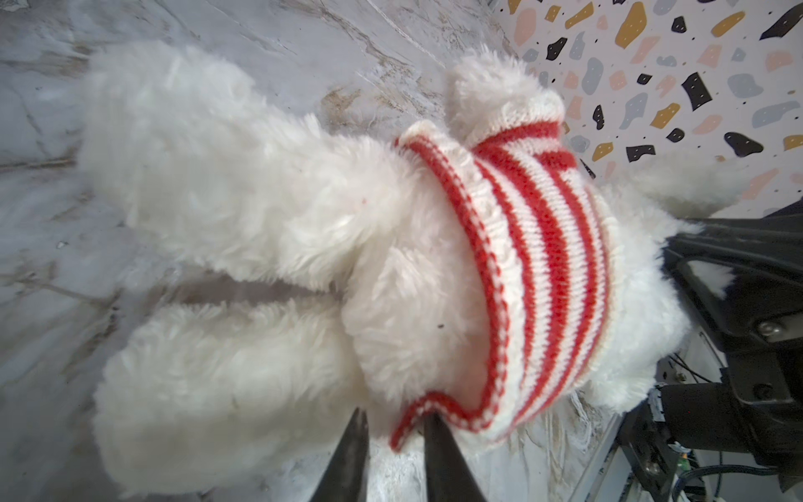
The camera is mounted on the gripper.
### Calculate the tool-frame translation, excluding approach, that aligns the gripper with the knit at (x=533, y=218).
Right 42 millimetres and up 61 millimetres.

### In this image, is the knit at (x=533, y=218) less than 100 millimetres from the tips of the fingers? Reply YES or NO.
YES.

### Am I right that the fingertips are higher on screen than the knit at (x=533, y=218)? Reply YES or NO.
NO.

